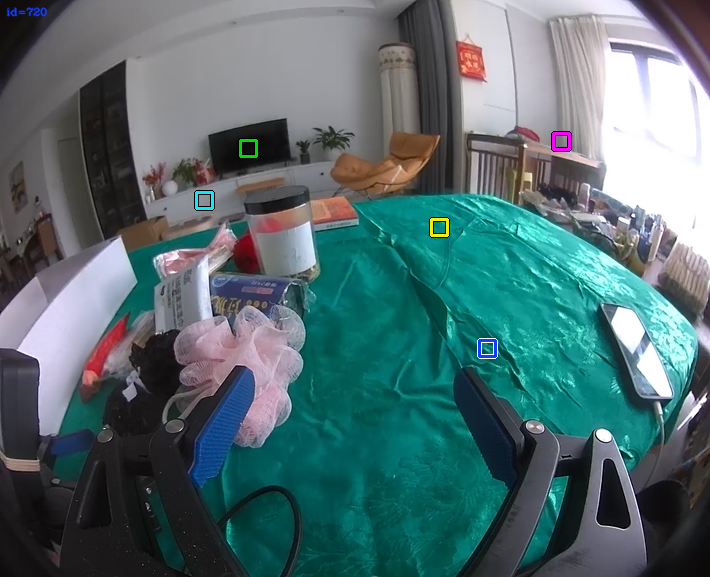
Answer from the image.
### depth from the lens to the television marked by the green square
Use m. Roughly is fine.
2.5 metres

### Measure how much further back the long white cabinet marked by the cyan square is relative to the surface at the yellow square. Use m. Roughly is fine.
2.0 metres

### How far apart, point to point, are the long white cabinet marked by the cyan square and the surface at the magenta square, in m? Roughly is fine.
4.1 metres

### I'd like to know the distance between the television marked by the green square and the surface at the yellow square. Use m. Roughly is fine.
2.7 metres

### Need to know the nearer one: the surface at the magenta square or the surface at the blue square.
the surface at the blue square

